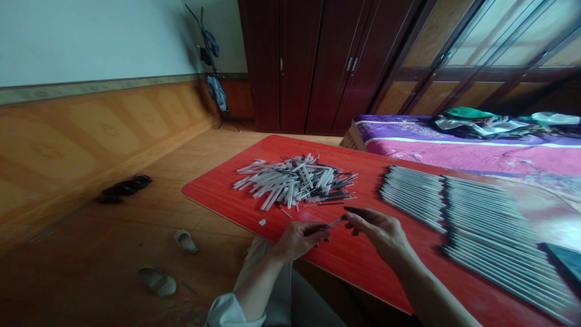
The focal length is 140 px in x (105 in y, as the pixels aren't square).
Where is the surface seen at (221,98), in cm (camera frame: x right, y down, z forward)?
(-90.3, -112.4, 179.5)

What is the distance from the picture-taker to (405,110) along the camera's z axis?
168.6 cm

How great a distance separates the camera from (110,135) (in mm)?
1177

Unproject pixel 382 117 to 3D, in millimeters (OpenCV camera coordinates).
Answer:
(900, -608, 1472)

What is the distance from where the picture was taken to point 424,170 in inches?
21.71

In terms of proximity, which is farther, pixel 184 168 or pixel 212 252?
pixel 184 168

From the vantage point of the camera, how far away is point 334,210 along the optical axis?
39.0cm

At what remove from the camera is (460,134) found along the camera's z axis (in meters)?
1.179

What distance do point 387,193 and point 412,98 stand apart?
1.823 m

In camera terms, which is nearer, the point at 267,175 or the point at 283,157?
the point at 267,175

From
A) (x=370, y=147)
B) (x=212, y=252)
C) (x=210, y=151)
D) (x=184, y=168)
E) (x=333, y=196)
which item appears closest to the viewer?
(x=333, y=196)

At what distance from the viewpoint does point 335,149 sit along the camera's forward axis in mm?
649

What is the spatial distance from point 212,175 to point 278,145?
0.331 meters

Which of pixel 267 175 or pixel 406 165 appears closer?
pixel 267 175

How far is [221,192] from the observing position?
429 mm

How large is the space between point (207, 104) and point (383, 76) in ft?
7.336

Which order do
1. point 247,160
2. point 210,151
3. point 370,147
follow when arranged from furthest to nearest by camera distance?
1. point 210,151
2. point 370,147
3. point 247,160

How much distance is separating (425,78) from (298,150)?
1.751m

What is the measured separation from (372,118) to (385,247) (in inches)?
61.12

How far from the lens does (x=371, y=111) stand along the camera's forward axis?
1790 millimetres

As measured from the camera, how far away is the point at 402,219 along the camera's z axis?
373 mm

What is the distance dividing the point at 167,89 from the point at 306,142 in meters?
1.939

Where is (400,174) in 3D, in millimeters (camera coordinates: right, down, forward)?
(369, 47, 509)
